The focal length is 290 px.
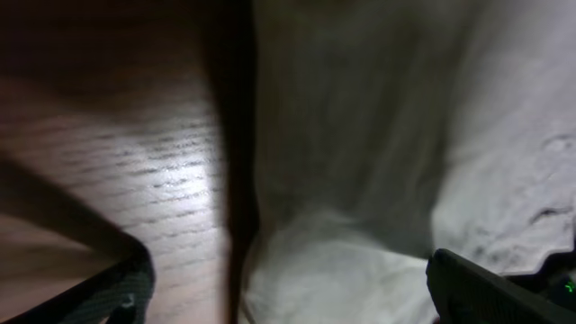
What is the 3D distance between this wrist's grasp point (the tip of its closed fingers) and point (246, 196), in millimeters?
26

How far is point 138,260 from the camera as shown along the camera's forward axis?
0.282 feet

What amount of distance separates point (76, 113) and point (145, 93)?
0.015m

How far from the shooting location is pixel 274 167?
0.092 meters

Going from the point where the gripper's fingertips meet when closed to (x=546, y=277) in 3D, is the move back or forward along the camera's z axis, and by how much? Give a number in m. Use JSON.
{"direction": "forward", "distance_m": 0.263}

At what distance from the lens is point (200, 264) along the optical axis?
103mm

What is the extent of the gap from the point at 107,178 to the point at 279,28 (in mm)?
57

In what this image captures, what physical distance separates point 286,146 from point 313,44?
3.0cm

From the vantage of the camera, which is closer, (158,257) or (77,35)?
(77,35)

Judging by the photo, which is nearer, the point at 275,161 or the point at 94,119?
the point at 94,119

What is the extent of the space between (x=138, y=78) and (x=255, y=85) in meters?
0.028

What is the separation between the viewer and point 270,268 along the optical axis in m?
0.111

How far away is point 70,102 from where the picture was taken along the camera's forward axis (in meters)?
0.062

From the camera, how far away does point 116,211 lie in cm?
7.9

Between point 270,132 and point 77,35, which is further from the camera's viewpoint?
point 270,132

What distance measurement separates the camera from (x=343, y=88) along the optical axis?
8.6 centimetres

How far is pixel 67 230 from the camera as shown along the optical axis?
0.248 feet

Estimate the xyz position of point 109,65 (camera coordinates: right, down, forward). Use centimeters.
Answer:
(-3.8, -2.1, 6.2)

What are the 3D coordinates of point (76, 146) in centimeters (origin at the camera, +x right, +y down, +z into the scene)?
(-4.9, -0.4, 6.7)

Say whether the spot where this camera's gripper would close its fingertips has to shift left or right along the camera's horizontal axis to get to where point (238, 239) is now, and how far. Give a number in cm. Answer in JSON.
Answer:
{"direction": "left", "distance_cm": 1.7}

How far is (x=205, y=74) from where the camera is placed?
0.071m

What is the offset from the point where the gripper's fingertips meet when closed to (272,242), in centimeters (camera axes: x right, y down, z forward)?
(-0.5, -0.5, 1.0)

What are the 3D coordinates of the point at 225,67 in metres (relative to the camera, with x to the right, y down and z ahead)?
(-0.016, -0.024, 0.073)
